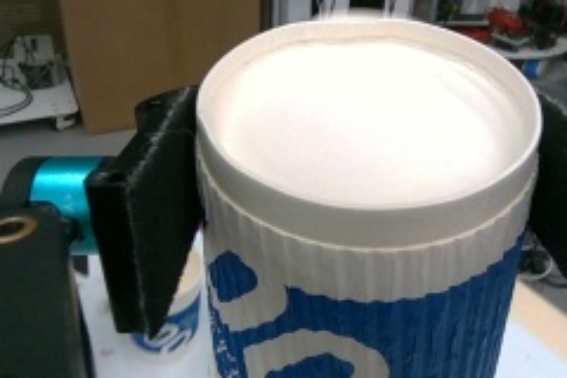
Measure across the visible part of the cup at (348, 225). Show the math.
Actual size ≈ 5.5 cm
Edge pixels: (206, 225), (523, 225)
Apparent size = 523 − 206 = 317 px
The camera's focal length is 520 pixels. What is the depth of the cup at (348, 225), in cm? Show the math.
Distance = focal length × actual size / apparent size = 520 × 5.5 / 317 = 9.0 cm
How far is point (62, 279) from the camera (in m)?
0.059
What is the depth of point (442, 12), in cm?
298.0
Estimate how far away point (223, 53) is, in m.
2.146
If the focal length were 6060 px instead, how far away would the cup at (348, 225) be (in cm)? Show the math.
Distance = focal length × actual size / apparent size = 6060 × 5.5 / 317 = 105.1 cm
